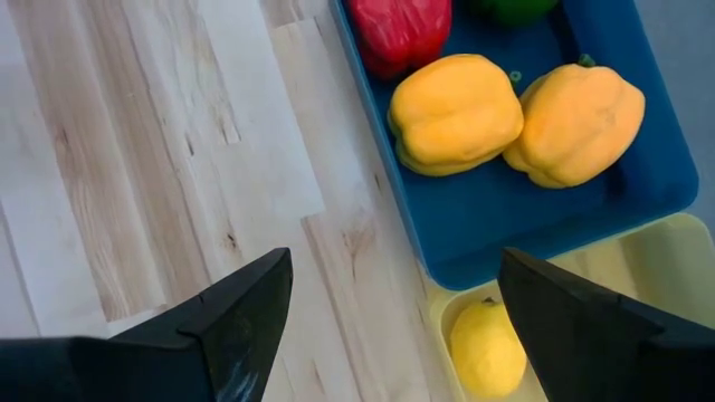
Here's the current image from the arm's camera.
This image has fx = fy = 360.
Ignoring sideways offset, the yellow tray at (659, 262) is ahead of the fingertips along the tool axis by 14.0 centimetres.
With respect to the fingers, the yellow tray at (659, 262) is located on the right.
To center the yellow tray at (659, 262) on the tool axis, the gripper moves 21.0 centimetres right and 7.9 centimetres down.
